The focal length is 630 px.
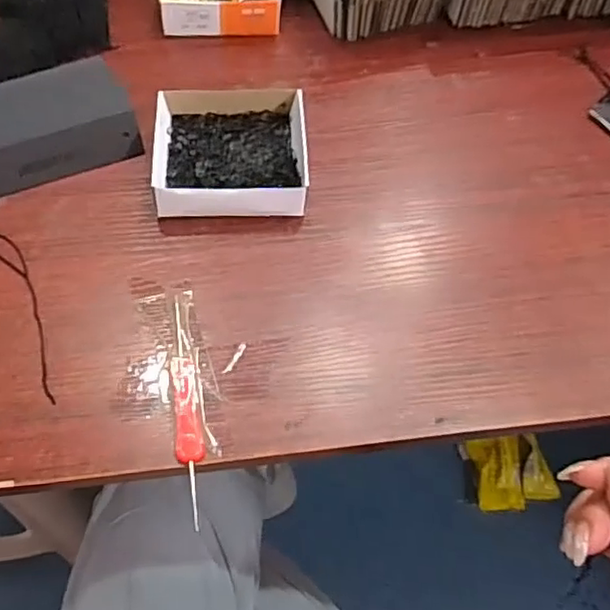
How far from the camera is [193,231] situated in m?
0.43

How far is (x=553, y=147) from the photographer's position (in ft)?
1.64

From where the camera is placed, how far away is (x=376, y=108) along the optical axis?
519 millimetres

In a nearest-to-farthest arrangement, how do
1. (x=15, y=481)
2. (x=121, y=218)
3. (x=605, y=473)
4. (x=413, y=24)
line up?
(x=605, y=473) → (x=15, y=481) → (x=121, y=218) → (x=413, y=24)

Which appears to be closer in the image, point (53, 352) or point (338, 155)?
point (53, 352)

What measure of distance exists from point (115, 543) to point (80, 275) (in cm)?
20.6

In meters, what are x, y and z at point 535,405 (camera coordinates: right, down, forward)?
(0.132, 0.060, 0.377)

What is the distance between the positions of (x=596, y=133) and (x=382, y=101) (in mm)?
158

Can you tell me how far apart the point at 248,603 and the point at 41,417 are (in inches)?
9.01

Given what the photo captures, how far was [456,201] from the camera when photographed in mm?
475

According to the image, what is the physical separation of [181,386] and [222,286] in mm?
80

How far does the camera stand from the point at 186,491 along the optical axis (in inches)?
17.81

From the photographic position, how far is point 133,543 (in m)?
0.44

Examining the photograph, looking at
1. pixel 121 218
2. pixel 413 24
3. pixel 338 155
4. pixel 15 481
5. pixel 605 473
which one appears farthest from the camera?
pixel 413 24

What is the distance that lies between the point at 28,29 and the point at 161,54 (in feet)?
0.34

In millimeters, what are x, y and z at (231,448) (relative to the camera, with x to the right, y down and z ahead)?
(-42, 83, 349)

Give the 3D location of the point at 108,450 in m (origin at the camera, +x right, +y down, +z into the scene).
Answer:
(-0.113, 0.084, 0.342)

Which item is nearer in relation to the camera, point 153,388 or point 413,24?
point 153,388

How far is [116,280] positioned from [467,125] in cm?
29.3

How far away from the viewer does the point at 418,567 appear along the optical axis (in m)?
1.04

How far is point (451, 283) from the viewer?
427 millimetres

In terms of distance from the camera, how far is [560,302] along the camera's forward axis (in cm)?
42.4

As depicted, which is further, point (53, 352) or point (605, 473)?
point (53, 352)
